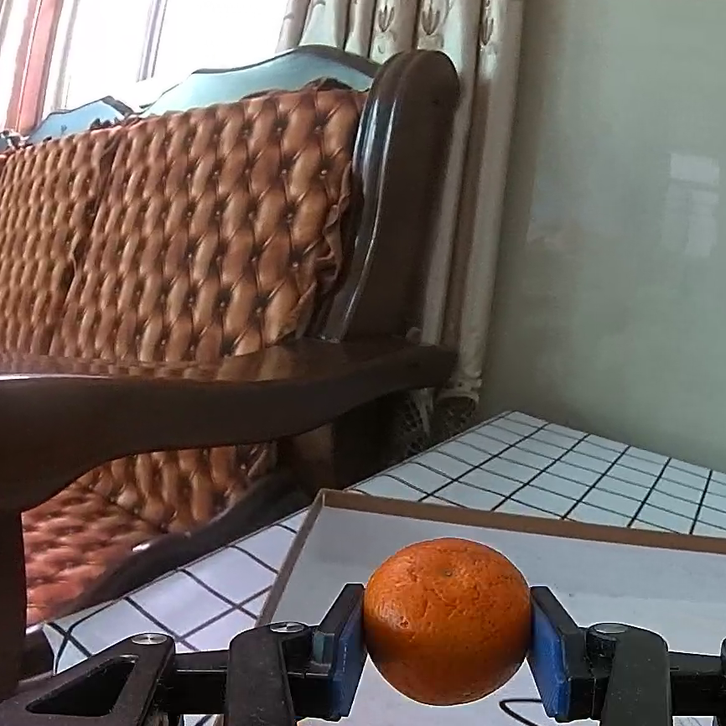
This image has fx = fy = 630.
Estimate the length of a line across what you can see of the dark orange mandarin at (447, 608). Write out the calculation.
Physical size ≈ 3.7 cm
Edges: (447, 538), (447, 706)
Size in pixels = 706 - 538 = 168 px
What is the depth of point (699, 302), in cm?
62.8
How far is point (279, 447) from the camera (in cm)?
61.2
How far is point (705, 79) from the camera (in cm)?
56.0
